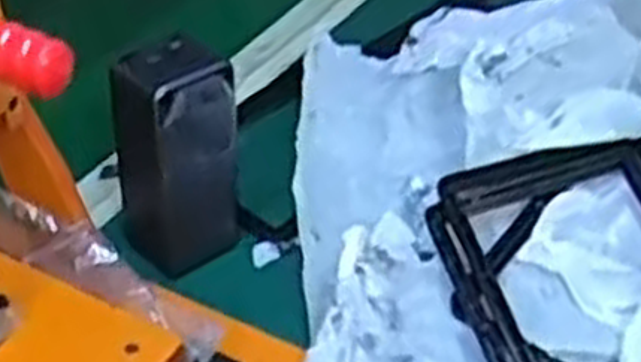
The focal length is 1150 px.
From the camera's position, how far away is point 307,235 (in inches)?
26.48

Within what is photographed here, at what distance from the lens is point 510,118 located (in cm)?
67.3

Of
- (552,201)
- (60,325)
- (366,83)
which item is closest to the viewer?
(60,325)

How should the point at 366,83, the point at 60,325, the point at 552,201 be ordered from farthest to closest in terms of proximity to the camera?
the point at 366,83 > the point at 552,201 > the point at 60,325

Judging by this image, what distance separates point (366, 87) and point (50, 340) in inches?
11.37

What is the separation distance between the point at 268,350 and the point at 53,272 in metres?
0.12

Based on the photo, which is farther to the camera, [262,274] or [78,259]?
[262,274]

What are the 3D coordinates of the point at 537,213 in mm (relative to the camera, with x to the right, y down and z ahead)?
(115, 18, 643)

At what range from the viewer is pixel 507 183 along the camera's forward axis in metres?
0.67

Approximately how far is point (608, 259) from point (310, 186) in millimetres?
174

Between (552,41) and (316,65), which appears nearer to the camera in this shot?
(552,41)

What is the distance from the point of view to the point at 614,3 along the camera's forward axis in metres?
0.66

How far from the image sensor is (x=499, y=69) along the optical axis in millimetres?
670

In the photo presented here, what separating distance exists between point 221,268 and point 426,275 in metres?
0.13

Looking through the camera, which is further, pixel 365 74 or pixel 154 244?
pixel 365 74

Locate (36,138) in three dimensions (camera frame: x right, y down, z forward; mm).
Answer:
(-146, -23, 587)

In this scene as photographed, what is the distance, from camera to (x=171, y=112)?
613mm

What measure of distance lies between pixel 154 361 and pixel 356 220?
0.19 metres

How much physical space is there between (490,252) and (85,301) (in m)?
0.23

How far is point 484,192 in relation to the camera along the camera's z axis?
673 millimetres

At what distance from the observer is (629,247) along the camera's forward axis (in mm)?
642

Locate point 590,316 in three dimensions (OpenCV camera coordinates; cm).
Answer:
(13.9, 7.1, 62.3)

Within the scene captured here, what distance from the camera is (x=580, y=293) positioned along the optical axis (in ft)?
2.08
